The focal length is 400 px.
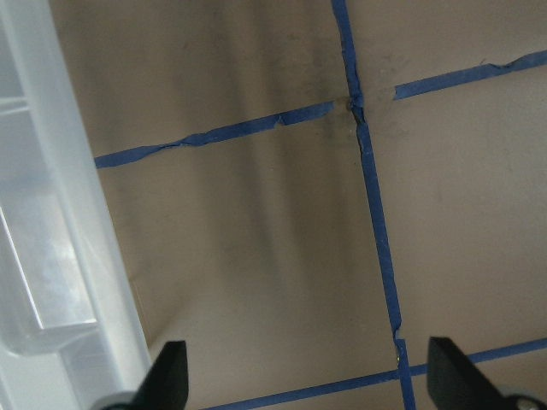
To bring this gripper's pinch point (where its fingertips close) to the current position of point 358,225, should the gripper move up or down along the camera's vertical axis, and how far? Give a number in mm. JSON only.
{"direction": "up", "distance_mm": 42}

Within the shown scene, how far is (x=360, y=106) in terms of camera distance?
29.6 cm

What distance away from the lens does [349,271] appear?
327mm

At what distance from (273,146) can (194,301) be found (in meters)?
0.146

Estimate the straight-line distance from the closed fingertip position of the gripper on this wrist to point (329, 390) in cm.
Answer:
22.6

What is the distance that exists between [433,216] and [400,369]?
0.464ft

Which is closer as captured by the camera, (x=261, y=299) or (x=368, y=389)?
(x=261, y=299)

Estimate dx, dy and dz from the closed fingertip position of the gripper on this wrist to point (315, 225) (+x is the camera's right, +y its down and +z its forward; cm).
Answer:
(1.9, -4.1, 15.8)

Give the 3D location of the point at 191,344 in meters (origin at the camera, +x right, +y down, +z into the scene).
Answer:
(-0.076, 0.123, 0.342)

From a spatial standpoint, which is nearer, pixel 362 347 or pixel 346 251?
pixel 346 251

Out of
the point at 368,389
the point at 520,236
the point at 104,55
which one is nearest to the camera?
the point at 104,55

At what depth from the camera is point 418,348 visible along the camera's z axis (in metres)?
0.345

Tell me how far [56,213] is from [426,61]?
0.985ft

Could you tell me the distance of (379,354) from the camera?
0.346m

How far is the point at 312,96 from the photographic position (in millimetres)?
294

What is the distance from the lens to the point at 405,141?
0.992 ft

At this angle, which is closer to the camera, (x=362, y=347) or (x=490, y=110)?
(x=490, y=110)

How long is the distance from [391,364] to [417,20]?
281 millimetres

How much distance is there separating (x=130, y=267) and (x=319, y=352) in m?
0.176

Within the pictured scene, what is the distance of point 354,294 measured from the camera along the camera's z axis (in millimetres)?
332

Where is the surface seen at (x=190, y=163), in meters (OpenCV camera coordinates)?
(-0.068, -0.030, 0.306)

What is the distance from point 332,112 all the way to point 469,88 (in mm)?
103

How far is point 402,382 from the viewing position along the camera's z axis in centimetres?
35.2

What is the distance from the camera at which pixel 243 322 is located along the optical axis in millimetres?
338

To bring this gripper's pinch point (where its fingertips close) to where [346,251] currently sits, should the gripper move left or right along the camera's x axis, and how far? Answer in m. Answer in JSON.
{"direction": "right", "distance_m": 0.045}

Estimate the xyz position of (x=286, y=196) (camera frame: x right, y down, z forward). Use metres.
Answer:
(0.006, -0.005, 0.312)

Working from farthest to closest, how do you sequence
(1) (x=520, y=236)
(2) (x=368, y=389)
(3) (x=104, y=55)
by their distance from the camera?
(2) (x=368, y=389), (1) (x=520, y=236), (3) (x=104, y=55)
